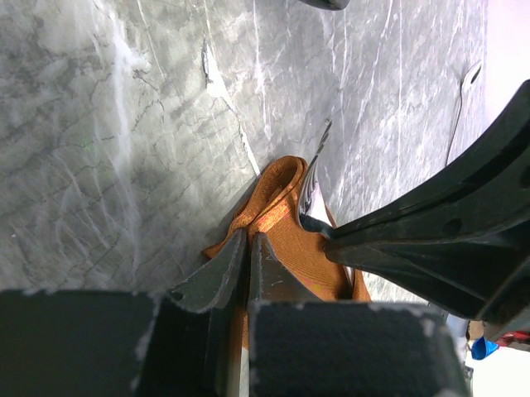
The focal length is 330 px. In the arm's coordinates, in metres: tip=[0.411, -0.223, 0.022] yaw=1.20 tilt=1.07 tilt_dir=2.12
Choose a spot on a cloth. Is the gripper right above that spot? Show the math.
Cloth: pixel (269, 212)
Going straight down, the gripper lands at: (236, 235)
Gap right in the image ≈ 0.008 m
Gap up in the image ≈ 0.012 m
Image right, in the arm's axes = (cos(yaw), sin(yaw)) = (cos(1.20), sin(1.20)) = (0.362, 0.932)
Image up, in the arm's axes = (-sin(yaw), cos(yaw)) = (-0.932, 0.362)
Move = gap right × image right + gap up × image up = 0.008 × (0.362, 0.932) + 0.012 × (-0.932, 0.362) = (-0.008, 0.012) m
Target = tip + move = (0.411, -0.223) + (-0.008, 0.012) = (0.403, -0.211) m
Length of the move = √((-0.008)² + 0.012²) = 0.014 m
Lined up (within 0.02 m)? 0.014 < 0.02, so yes
